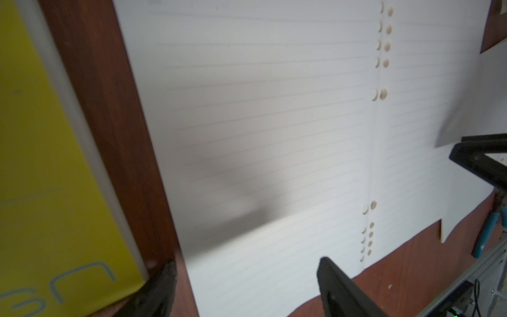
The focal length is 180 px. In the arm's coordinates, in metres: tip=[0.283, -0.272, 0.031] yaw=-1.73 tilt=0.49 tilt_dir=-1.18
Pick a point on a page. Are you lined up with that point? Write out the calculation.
Page: at (256, 76)
Spot straight below the gripper: (239, 241)
Gap right in the image ~ 0.010 m
Gap up in the image ~ 0.091 m
Image right, in the arm's axes = (cos(yaw), sin(yaw)) = (cos(-1.73), sin(-1.73)) = (-0.159, -0.987)
Image up, in the arm's axes = (-sin(yaw), cos(yaw)) = (0.987, -0.159)
Move = gap right * image right + gap up * image up = 0.010 * (-0.159, -0.987) + 0.091 * (0.987, -0.159) = (0.088, -0.024) m
New position = tip + move = (0.283, -0.272) + (0.088, -0.024) = (0.371, -0.296) m
Distance to move = sqrt(0.088**2 + (-0.024)**2) = 0.091 m
Lined up (within 0.02 m)? 0.091 >= 0.02, so no
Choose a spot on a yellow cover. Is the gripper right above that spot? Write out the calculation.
Yellow cover: at (69, 270)
Spot straight below the gripper: (239, 241)
Gap right in the image ~ -0.079 m
Gap up in the image ~ 0.011 m, after correcting for the viewing angle (in raw pixels, the point is below the landing spot)
Image right, in the arm's axes = (cos(yaw), sin(yaw)) = (cos(-1.73), sin(-1.73)) = (-0.159, -0.987)
Image up, in the arm's axes = (-sin(yaw), cos(yaw)) = (0.987, -0.159)
Move = gap right * image right + gap up * image up = -0.079 * (-0.159, -0.987) + 0.011 * (0.987, -0.159) = (0.023, 0.076) m
New position = tip + move = (0.283, -0.272) + (0.023, 0.076) = (0.306, -0.196) m
Distance to move = sqrt(0.023**2 + 0.076**2) = 0.079 m
Lined up (within 0.02 m)? 0.079 >= 0.02, so no
